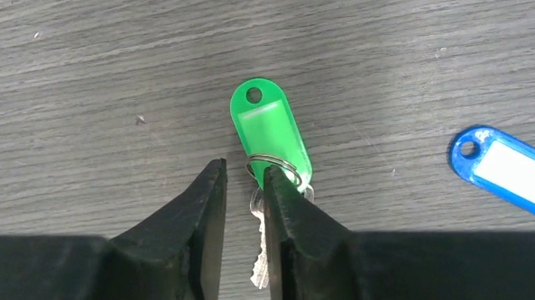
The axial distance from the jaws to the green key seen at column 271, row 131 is 1.0 centimetres.
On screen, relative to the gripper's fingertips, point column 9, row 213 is lower.
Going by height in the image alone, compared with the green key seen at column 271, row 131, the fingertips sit lower.
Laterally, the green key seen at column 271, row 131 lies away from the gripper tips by 1.0 centimetres right.
